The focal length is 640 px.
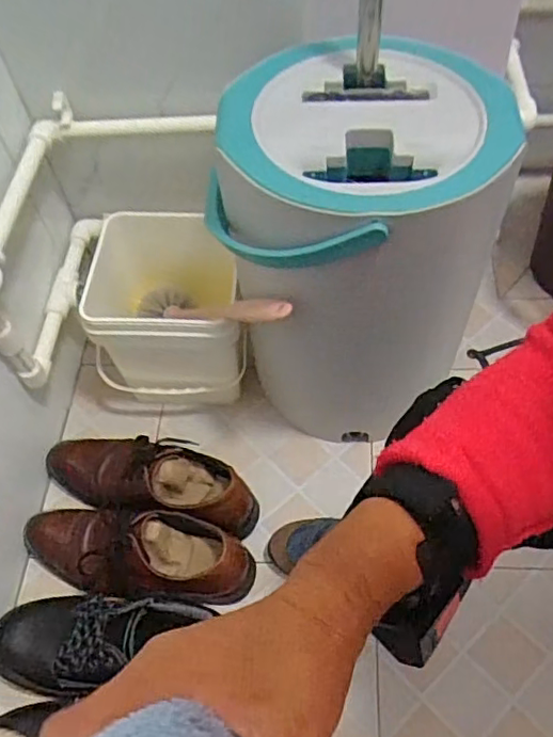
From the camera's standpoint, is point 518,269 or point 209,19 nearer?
point 209,19

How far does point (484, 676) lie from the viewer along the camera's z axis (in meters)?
0.70

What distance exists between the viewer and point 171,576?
72.4cm

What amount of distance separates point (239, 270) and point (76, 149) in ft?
0.97

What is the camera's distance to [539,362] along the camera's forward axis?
32.5 centimetres

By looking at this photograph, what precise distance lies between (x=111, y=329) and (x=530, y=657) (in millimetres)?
630

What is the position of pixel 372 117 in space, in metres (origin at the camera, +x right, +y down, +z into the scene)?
(0.090, -0.233, 0.611)

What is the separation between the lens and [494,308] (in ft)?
3.17

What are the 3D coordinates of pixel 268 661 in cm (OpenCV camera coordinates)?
(-0.3, 10.8, 22.9)

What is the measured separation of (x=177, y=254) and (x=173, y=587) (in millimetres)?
441

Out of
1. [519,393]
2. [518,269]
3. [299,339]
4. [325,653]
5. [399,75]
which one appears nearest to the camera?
[325,653]

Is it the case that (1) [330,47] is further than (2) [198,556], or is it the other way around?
(2) [198,556]

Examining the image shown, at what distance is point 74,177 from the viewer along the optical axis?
888 mm

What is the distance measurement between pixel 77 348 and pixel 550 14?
866mm

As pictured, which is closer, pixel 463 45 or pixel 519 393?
pixel 519 393

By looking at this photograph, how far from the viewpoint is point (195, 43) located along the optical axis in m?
0.85

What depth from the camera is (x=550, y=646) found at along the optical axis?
0.72 m

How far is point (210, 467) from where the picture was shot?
2.654ft

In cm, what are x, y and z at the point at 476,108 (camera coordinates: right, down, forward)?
(20.2, -26.1, 65.2)

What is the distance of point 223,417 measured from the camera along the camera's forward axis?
91.4 centimetres

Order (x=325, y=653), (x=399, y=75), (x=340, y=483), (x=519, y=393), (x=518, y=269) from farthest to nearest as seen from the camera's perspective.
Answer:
1. (x=518, y=269)
2. (x=340, y=483)
3. (x=399, y=75)
4. (x=519, y=393)
5. (x=325, y=653)

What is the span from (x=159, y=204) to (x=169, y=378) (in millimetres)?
250

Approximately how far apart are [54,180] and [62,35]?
0.18 meters
